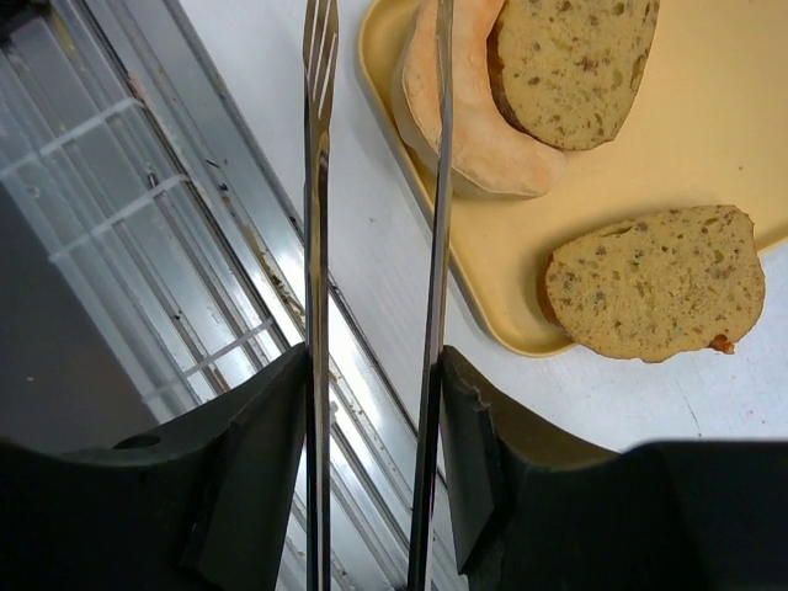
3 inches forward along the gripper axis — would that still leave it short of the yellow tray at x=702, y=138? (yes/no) Yes.
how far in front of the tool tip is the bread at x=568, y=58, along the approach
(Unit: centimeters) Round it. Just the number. 17
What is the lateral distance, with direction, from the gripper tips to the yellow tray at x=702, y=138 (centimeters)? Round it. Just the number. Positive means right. 18
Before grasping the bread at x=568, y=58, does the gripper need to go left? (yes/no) No.
